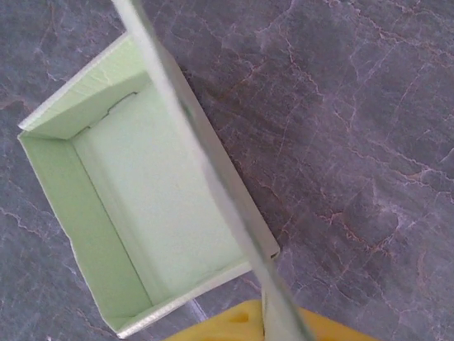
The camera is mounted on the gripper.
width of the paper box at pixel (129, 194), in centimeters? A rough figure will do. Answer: 11 centimeters
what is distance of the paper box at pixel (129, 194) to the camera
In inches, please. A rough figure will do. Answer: 9 inches
